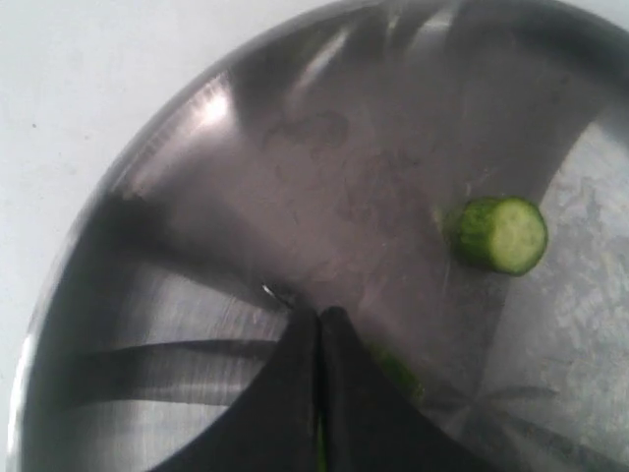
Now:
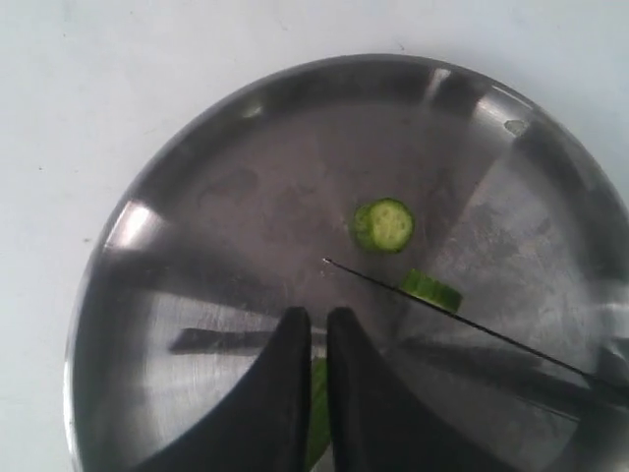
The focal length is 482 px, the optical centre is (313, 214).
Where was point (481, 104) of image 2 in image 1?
out of view
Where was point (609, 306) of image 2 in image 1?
out of view
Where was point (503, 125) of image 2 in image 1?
out of view
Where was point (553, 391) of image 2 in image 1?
out of view
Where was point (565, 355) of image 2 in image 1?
out of view
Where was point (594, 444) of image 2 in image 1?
out of view
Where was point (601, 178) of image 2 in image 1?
out of view
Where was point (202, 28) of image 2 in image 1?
out of view
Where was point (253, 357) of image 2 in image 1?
on the gripper
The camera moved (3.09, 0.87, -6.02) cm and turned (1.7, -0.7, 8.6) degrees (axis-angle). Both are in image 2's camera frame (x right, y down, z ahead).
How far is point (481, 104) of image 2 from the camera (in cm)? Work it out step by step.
Match in image 1: out of view, so can't triangulate
Depth ≈ 23.8 cm
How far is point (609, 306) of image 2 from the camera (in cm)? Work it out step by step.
Match in image 1: out of view, so can't triangulate
Depth ≈ 24.0 cm
